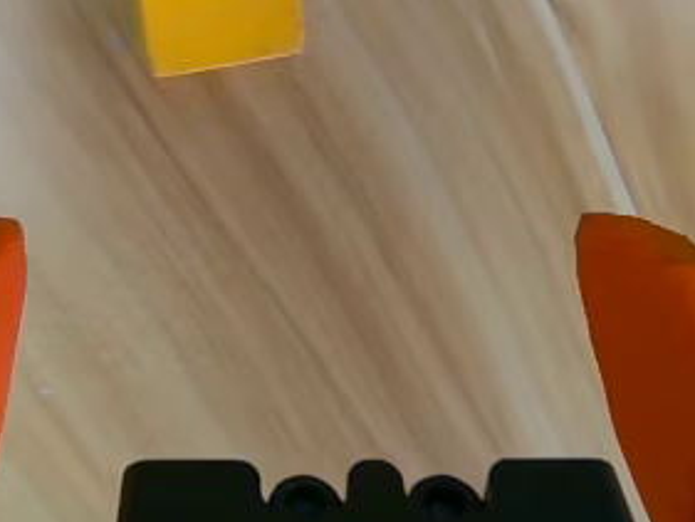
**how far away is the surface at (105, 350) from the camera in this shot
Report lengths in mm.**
298 mm.

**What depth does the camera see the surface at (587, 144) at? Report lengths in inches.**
The depth is 12.5 in.

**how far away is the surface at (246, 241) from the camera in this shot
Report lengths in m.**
It's roughly 0.297 m from the lens.

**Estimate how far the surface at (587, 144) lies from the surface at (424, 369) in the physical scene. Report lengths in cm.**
Somewhere around 9.2 cm.

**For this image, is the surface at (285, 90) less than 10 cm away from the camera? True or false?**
false

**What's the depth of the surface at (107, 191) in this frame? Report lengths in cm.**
It's roughly 27.9 cm from the lens.

